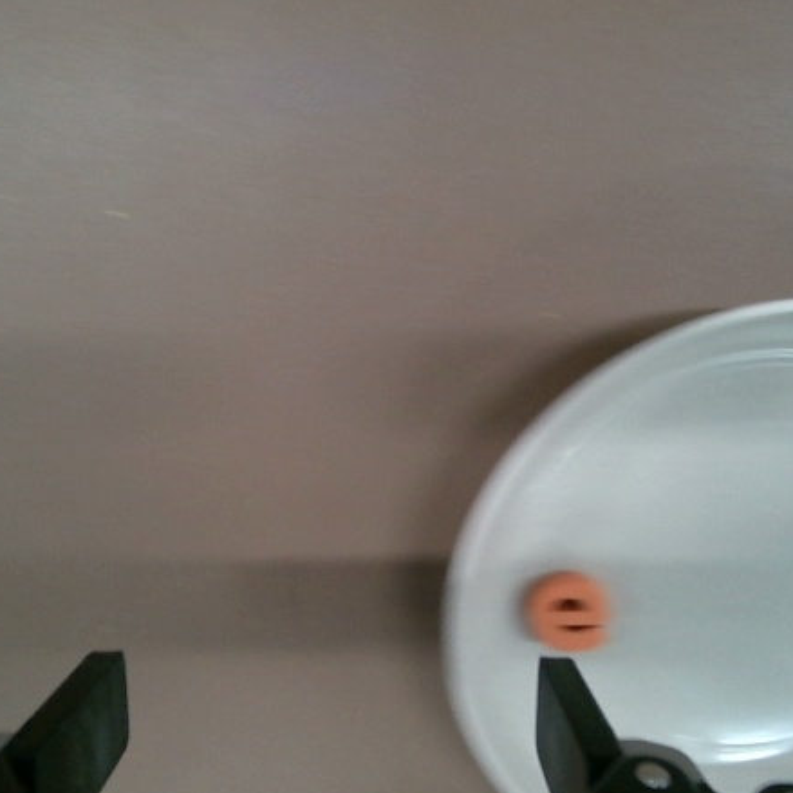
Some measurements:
> Compute the left/right, up/down and forward/back components of the move to the beige plate @ 777,524, in the hand frame. Answer in millimetres.
135 right / 20 up / 56 forward
